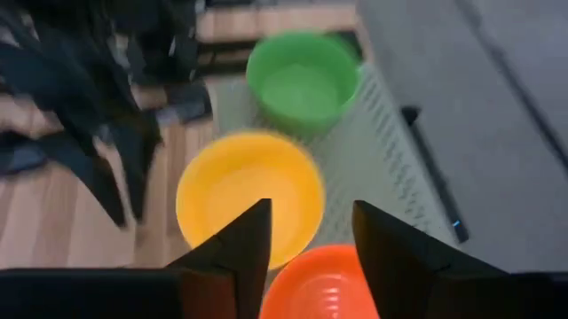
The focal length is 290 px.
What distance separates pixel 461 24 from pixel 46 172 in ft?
6.734

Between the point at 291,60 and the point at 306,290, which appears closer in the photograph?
the point at 306,290

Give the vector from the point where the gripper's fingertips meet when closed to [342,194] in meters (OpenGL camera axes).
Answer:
(0.075, -0.033, -0.336)

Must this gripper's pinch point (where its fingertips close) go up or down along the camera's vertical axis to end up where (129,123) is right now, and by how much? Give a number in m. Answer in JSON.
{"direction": "up", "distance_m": 0.050}

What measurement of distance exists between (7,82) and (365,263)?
225mm

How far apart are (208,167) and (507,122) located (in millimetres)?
1644

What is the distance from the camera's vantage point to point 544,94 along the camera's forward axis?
149.7 centimetres

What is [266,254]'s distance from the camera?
0.313ft

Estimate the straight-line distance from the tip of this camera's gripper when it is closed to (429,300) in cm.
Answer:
5.4

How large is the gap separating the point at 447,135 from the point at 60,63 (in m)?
1.481

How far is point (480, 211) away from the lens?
1.199 m

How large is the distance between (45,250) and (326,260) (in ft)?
1.302

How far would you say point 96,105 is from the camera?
219 mm

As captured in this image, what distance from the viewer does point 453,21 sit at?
66.60 inches

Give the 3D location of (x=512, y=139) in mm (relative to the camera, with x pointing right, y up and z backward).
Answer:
(1078, 105, -1364)

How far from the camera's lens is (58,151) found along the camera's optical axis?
21.4 centimetres

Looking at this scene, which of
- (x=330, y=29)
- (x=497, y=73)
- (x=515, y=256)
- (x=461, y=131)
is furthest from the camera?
(x=497, y=73)

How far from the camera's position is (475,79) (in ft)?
4.979

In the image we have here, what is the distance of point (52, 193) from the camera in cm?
42.0

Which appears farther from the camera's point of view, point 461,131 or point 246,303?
point 461,131

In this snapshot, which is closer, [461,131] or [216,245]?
[216,245]

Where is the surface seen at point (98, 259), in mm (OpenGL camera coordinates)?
(-255, -132, -386)

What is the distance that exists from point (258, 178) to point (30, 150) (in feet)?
0.580

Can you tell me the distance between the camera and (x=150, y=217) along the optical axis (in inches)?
16.28

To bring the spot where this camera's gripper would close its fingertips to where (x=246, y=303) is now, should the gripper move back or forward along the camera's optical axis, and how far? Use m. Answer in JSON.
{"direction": "back", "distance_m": 0.040}

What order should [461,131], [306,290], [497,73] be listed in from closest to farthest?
[306,290], [461,131], [497,73]

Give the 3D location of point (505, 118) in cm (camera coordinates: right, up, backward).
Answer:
(108.5, 21.5, -141.6)
